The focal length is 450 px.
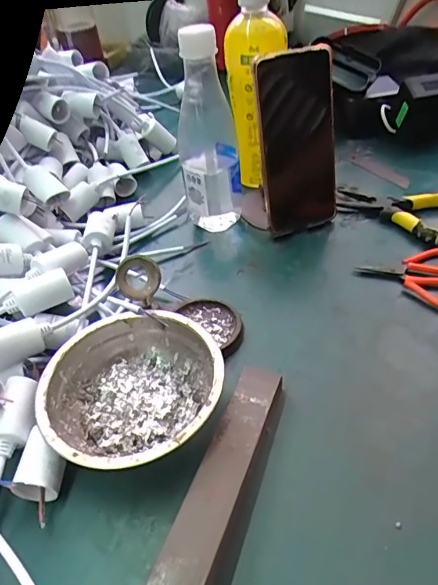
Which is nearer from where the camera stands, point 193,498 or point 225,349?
point 193,498

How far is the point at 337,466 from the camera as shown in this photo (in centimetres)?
29.3

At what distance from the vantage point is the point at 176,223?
1.665 ft

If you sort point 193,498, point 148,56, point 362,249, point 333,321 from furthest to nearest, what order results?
point 148,56
point 362,249
point 333,321
point 193,498

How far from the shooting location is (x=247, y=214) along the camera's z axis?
19.76 inches

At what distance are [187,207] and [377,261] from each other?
21.0 cm

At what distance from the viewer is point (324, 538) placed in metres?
0.268

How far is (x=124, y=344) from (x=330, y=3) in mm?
569

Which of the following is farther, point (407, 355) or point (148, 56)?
point (148, 56)

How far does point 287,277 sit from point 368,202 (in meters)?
0.134

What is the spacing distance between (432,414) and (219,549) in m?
0.169

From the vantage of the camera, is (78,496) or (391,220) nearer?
(78,496)

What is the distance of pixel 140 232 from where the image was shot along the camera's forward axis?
491 mm

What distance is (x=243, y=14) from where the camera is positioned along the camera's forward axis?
45.1 centimetres

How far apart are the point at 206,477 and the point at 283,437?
6.5cm

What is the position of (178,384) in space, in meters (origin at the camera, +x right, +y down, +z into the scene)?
(-0.031, 0.071, 0.347)

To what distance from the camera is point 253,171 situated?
1.709 ft

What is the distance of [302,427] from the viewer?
1.032ft

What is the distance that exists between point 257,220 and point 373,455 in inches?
10.92

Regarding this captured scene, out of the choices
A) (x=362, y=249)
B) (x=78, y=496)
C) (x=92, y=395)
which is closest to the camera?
(x=78, y=496)

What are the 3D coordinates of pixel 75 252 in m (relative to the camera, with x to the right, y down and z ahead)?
(-0.128, -0.036, 0.400)

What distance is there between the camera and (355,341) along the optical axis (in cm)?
35.8

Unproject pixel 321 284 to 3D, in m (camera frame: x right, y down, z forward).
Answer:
(0.095, -0.007, 0.415)
